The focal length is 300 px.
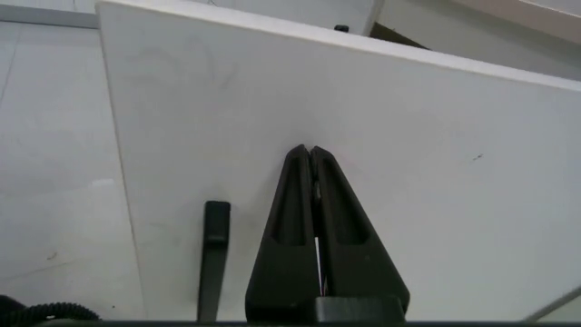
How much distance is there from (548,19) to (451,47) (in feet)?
0.332

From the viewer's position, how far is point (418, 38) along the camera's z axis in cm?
39.9

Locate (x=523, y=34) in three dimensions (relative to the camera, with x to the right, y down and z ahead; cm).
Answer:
(23.5, -13.5, 30.1)

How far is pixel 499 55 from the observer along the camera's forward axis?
0.325 m

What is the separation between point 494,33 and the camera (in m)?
0.324

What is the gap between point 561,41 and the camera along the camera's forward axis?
27.7 centimetres

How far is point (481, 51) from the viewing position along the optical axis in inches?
13.43

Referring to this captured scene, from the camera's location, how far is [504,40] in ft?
1.040

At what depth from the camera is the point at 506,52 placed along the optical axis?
0.318 m

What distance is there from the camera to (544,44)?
289mm

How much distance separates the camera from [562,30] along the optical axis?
0.890ft

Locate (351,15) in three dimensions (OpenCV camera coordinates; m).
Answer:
(0.102, -0.252, 0.496)

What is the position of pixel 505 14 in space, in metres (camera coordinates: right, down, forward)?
(0.221, -0.157, 0.306)
